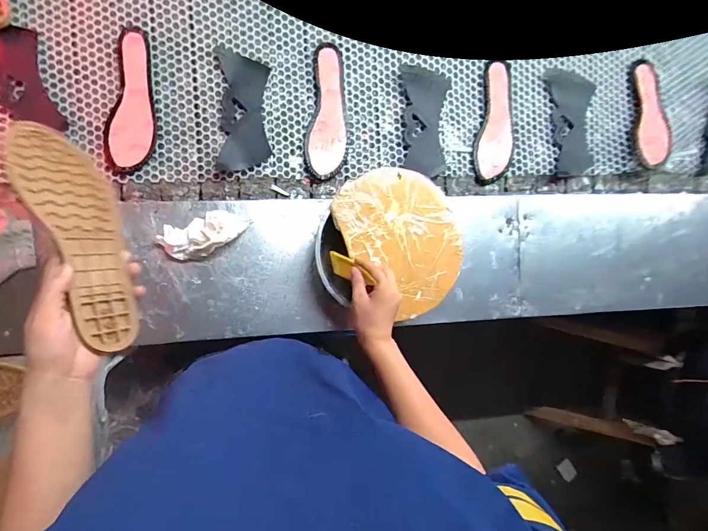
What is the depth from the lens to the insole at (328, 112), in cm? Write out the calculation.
Edge pixels: (334, 46), (321, 181)
Real size parallel to the image plane ≈ 24.6 cm
Apparent size = sqrt((334 - 321)^2 + (181 - 46)^2) = 136 px
Focal length ≈ 360 px
Distance = focal length * real size / apparent size = 360 * 24.6 / 136 = 65.1 cm
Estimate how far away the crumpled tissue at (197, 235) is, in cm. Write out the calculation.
Edge pixels: (162, 248), (250, 221)
Real size parallel to the image plane ≈ 15.3 cm
Apparent size = sqrt((250 - 162)^2 + (248 - 221)^2) = 92 px
Distance = focal length * real size / apparent size = 360 * 15.3 / 92 = 59.9 cm
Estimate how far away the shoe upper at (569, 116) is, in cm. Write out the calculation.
Edge pixels: (566, 70), (579, 175)
Real size parallel to the image plane ≈ 21.3 cm
Apparent size = sqrt((579 - 566)^2 + (175 - 70)^2) = 106 px
Distance = focal length * real size / apparent size = 360 * 21.3 / 106 = 72.3 cm
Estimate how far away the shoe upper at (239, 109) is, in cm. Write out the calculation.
Edge pixels: (230, 48), (232, 172)
Real size parallel to the image plane ≈ 21.8 cm
Apparent size = sqrt((232 - 230)^2 + (172 - 48)^2) = 124 px
Distance = focal length * real size / apparent size = 360 * 21.8 / 124 = 63.3 cm
